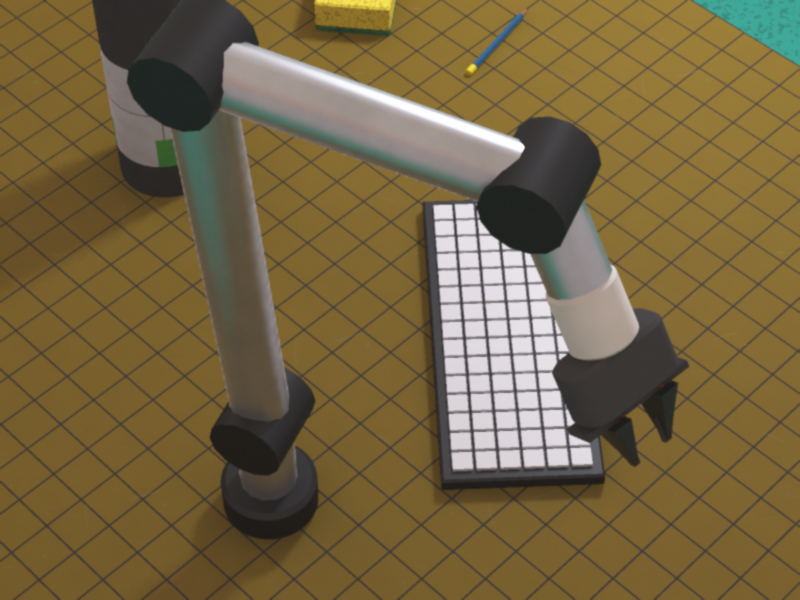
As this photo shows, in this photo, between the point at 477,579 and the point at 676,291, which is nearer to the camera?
the point at 477,579

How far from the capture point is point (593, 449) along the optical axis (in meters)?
1.53

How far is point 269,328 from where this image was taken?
1331 mm

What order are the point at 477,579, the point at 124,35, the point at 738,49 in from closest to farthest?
1. the point at 477,579
2. the point at 124,35
3. the point at 738,49

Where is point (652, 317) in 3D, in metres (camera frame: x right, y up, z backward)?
(0.161, -0.011, -1.217)

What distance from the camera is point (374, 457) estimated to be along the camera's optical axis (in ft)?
5.05

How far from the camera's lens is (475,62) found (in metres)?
1.82

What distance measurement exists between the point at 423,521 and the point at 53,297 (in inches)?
15.41

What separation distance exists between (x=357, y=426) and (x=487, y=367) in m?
0.12

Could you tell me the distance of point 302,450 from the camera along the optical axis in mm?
1505

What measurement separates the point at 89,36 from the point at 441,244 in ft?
1.45

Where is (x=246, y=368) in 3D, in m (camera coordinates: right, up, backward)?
(-0.108, -0.048, -1.346)

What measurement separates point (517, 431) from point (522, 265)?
174 millimetres

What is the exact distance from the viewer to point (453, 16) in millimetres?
1872

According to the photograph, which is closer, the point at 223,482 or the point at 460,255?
the point at 223,482

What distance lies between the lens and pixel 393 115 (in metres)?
1.14

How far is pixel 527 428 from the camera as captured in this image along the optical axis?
1539 mm

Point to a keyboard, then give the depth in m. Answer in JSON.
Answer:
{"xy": [496, 363], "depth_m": 1.578}
